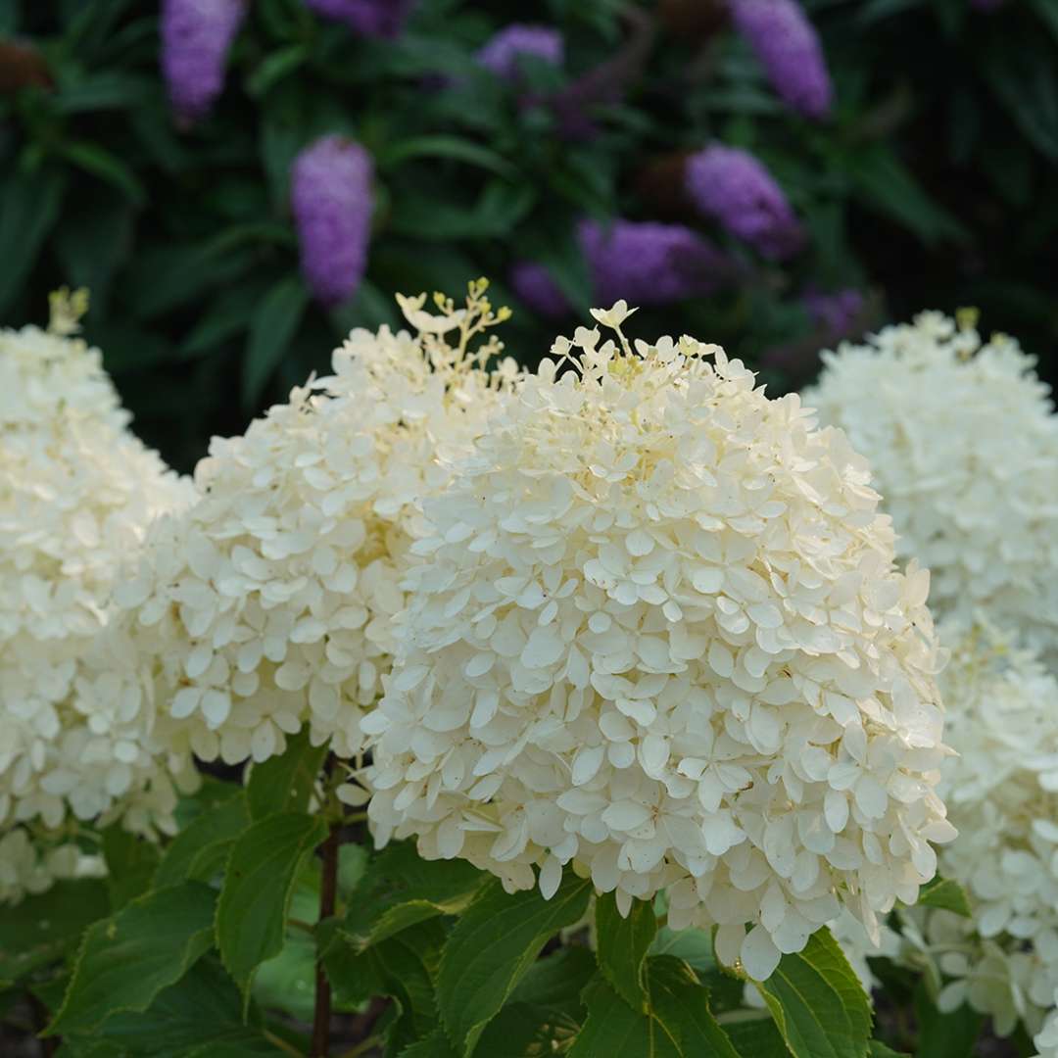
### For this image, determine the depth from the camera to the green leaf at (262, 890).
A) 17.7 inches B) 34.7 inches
B

